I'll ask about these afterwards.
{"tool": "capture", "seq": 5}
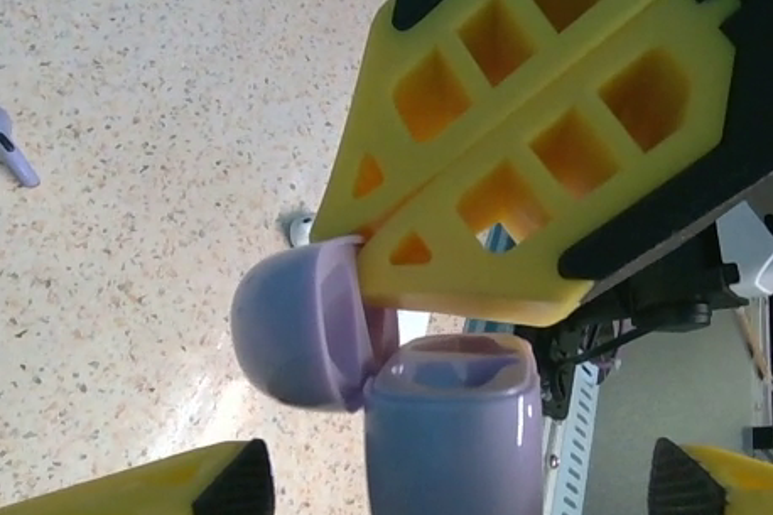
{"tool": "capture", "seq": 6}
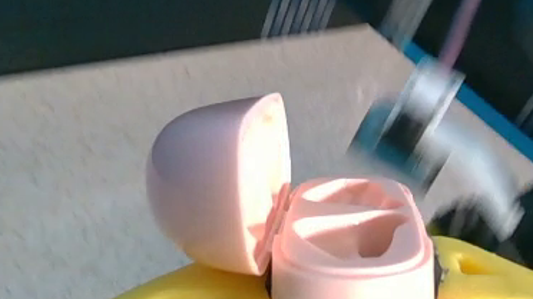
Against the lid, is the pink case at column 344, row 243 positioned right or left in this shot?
right

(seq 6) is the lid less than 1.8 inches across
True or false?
true

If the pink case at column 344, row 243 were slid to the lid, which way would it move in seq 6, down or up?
up

